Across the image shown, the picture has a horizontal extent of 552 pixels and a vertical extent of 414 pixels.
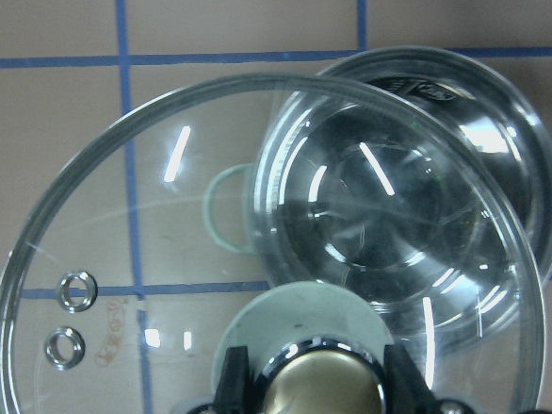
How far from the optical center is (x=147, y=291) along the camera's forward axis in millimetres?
469

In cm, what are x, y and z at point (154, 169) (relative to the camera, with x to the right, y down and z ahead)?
(-12.3, -3.8, 44.7)

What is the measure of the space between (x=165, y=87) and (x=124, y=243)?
16.8cm

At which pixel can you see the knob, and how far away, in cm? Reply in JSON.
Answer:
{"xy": [322, 395], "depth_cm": 14.0}

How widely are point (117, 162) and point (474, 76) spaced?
0.34 metres

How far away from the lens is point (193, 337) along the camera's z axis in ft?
1.55

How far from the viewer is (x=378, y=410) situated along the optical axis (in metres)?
0.14

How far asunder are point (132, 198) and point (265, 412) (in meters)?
0.36

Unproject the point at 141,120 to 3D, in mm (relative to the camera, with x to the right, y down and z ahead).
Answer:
(-64, -42, 210)

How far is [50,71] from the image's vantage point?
44.3 centimetres

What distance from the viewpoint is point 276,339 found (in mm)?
155

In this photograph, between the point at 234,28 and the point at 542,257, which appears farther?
the point at 234,28

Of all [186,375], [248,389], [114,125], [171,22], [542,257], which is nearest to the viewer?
[248,389]

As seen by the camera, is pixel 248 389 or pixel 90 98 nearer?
pixel 248 389

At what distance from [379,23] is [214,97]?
0.971 feet

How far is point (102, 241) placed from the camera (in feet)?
1.51

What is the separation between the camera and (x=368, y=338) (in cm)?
16.1

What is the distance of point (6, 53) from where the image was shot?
44.1 cm
